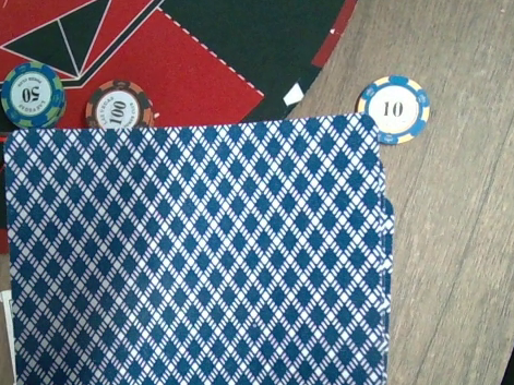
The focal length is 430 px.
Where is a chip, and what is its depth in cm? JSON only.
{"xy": [394, 100], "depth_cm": 24.7}
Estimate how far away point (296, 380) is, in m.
0.068
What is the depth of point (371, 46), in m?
0.251
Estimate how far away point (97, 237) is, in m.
0.070
